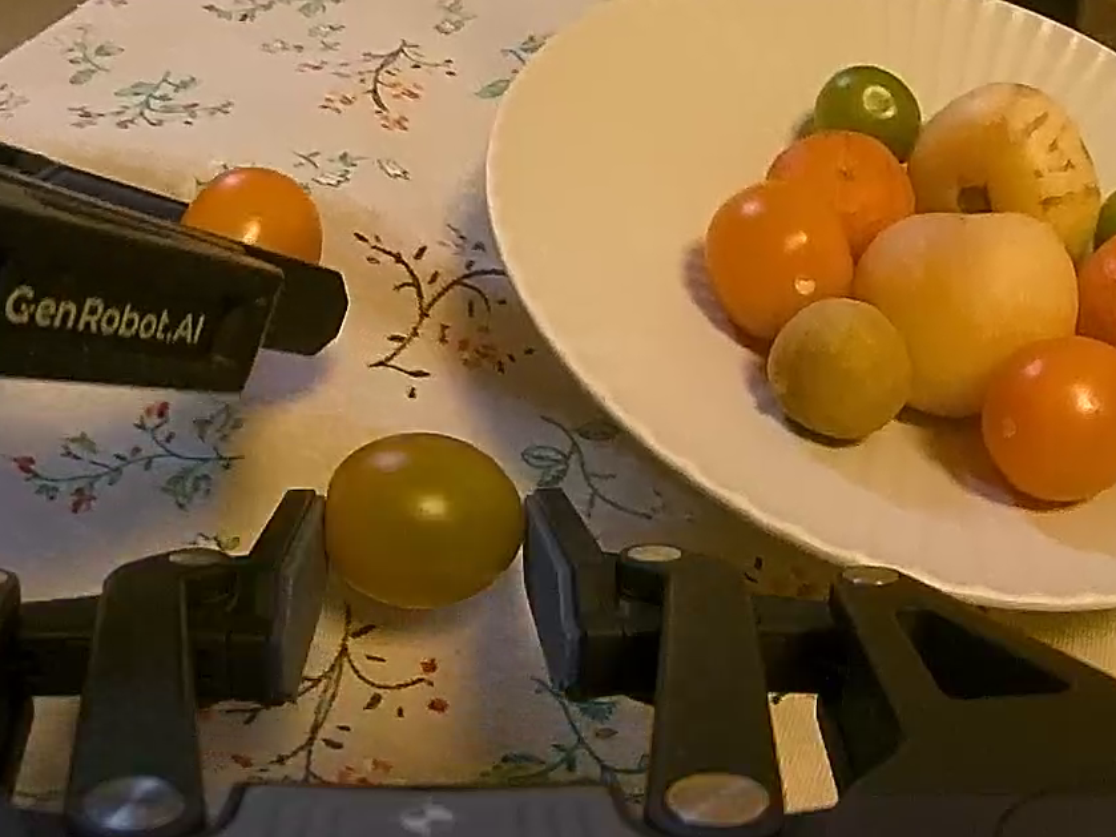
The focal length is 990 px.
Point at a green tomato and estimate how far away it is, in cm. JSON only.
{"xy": [427, 523], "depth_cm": 13.3}
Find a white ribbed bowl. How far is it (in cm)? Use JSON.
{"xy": [664, 103], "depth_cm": 24.8}
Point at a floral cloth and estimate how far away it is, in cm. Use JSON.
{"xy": [353, 61], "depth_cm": 31.8}
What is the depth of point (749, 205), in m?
0.196
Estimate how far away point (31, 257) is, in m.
0.098
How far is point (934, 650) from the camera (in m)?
0.078
